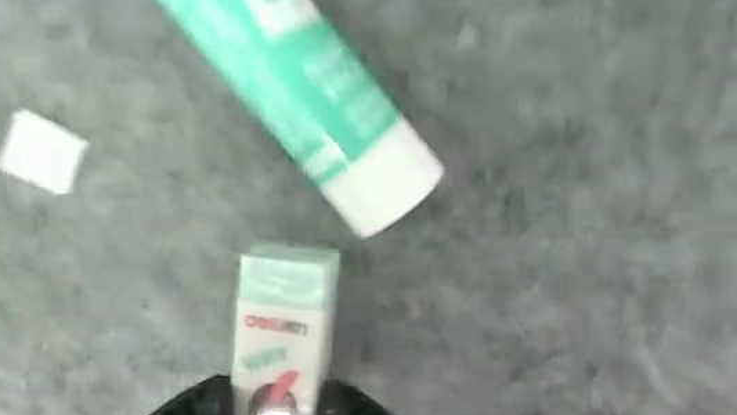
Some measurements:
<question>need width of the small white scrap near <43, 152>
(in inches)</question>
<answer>0.7 in</answer>
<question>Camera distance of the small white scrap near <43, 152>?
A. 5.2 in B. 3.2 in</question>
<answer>A. 5.2 in</answer>
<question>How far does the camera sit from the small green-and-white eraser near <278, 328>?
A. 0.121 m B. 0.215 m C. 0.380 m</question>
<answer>A. 0.121 m</answer>
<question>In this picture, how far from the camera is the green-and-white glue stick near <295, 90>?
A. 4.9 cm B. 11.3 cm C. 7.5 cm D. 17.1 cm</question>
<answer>B. 11.3 cm</answer>
